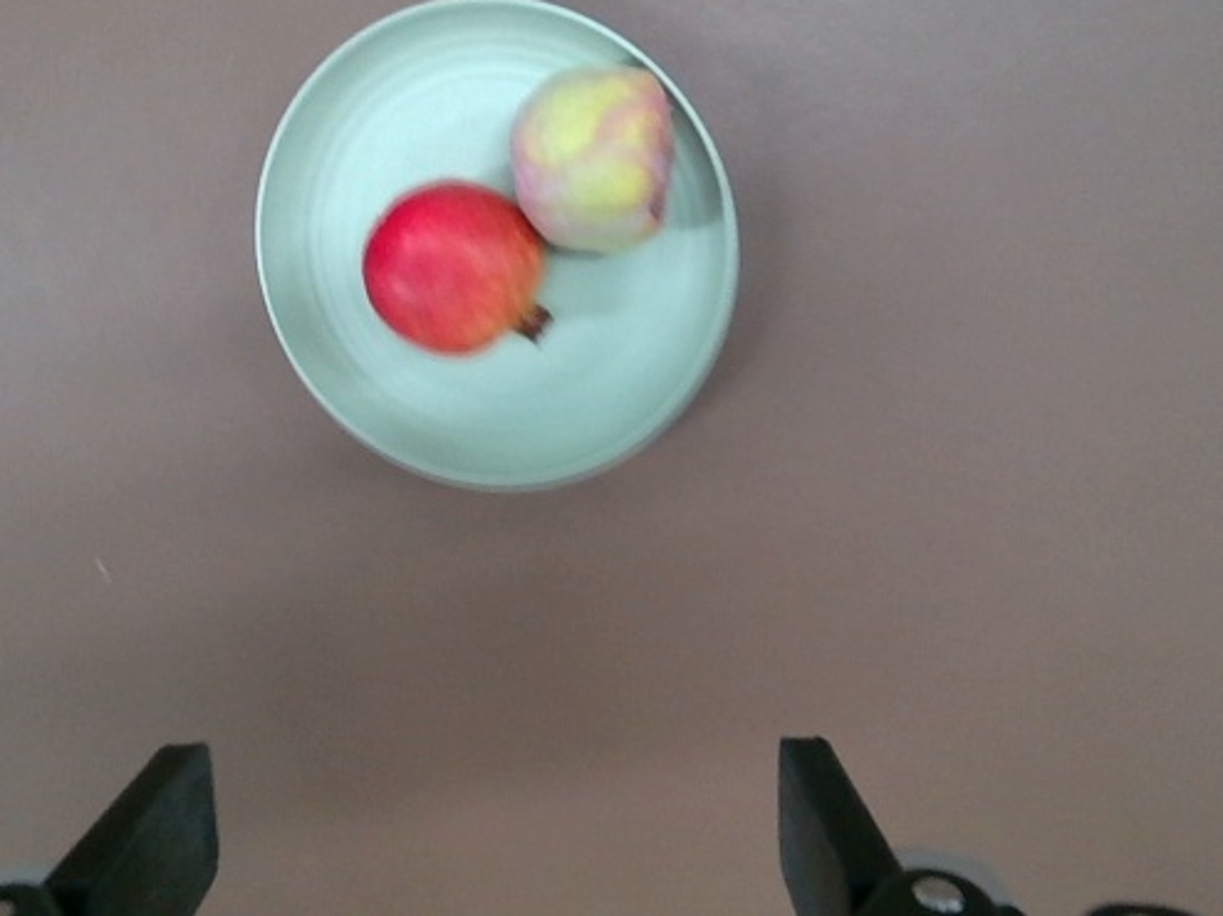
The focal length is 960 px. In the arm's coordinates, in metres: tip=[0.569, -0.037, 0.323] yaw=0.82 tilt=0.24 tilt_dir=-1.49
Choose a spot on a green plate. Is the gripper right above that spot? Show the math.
Green plate: at (506, 417)
Where the gripper would land: (635, 344)
Error right in the image: about -0.065 m
Error up in the image: about -0.039 m
Image right, in the arm's axes = (cos(yaw), sin(yaw)) = (cos(0.82), sin(0.82)) = (0.682, 0.731)
Image up, in the arm's axes = (-sin(yaw), cos(yaw)) = (-0.731, 0.682)
Move = error right * image right + error up * image up = -0.065 * (0.682, 0.731) + (-0.039) * (-0.731, 0.682) = (-0.016, -0.074) m
Goal = tip + move = (0.569, -0.037) + (-0.016, -0.074) = (0.553, -0.111) m
Distance to move = sqrt((-0.016)^2 + (-0.074)^2) = 0.076 m
Lined up (within 0.02 m)? 0.076 >= 0.02, so no
